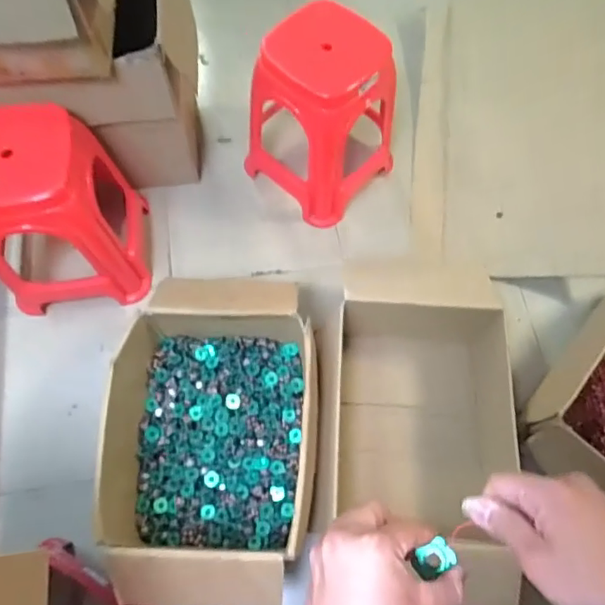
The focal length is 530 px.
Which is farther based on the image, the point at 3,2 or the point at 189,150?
the point at 189,150

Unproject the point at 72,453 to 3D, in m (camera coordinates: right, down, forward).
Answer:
(-0.582, 0.383, 1.357)

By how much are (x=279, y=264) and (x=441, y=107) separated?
29.33 inches

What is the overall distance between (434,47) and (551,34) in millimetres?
355

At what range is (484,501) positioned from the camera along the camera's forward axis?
1.240ft

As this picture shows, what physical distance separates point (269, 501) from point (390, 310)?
53.3 centimetres

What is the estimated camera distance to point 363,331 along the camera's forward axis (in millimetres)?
1306

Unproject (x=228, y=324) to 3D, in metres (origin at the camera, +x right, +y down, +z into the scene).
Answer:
(-0.186, 0.055, 1.345)

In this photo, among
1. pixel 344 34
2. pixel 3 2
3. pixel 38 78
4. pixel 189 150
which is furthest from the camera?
pixel 189 150

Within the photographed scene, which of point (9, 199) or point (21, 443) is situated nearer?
point (9, 199)

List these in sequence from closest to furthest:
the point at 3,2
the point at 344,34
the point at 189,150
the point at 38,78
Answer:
the point at 3,2
the point at 38,78
the point at 344,34
the point at 189,150

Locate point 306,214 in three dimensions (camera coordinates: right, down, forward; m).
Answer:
(0.011, -0.265, 1.608)

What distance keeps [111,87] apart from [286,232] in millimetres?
614

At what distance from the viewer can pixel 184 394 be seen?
4.184 feet

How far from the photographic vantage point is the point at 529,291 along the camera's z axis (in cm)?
149.3

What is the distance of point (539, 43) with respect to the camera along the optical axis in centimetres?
160.3

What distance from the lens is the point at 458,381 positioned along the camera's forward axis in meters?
1.350

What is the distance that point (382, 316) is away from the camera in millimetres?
1290

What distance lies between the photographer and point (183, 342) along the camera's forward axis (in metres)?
1.329

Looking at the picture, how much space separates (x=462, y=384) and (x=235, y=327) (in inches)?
23.31

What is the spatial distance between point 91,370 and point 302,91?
0.920m

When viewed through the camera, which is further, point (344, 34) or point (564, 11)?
point (564, 11)

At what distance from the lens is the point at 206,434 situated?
124.9 cm
